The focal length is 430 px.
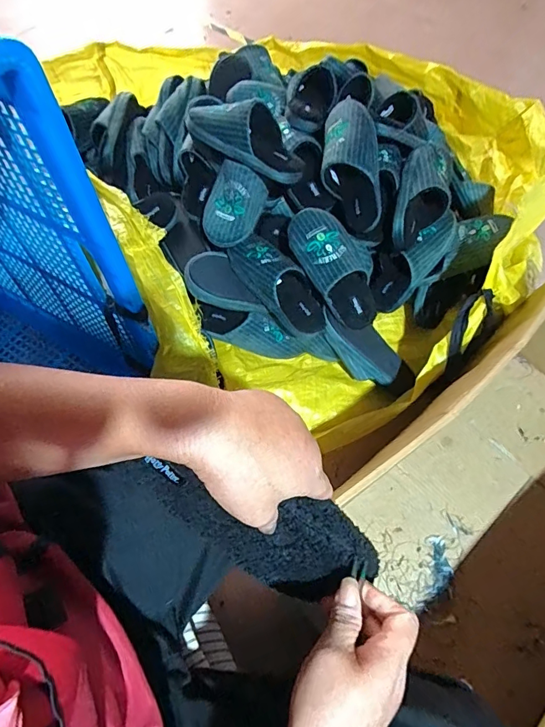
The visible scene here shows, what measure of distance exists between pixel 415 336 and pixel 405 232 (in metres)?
0.25

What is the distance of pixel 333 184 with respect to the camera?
2.873ft

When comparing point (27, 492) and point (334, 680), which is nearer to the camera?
point (334, 680)

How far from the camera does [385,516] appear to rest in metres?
0.81

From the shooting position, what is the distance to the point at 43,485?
1.324 ft

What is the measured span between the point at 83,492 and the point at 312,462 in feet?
0.80

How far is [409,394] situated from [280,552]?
21.02 inches

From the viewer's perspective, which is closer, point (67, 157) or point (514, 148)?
point (67, 157)

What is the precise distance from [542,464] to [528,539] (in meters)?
0.15

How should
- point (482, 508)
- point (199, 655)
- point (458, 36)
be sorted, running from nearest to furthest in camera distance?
point (199, 655) → point (482, 508) → point (458, 36)

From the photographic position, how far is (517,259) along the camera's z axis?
910 millimetres

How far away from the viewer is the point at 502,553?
0.80 m

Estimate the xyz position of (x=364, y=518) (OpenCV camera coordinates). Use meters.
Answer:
(0.173, 0.292, 0.812)

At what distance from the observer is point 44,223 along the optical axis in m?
0.61

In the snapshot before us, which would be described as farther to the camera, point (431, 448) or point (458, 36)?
point (458, 36)

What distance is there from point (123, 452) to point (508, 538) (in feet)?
2.69

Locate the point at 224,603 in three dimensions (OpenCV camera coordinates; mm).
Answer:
(-83, 418, 749)

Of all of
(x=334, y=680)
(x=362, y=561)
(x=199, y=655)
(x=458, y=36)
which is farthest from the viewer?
(x=458, y=36)

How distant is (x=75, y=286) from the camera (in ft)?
2.42

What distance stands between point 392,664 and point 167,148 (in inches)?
41.75

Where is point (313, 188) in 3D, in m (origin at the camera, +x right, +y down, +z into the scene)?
(0.086, -0.364, 0.896)

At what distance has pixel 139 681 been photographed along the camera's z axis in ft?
1.06

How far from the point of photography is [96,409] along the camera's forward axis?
0.883ft
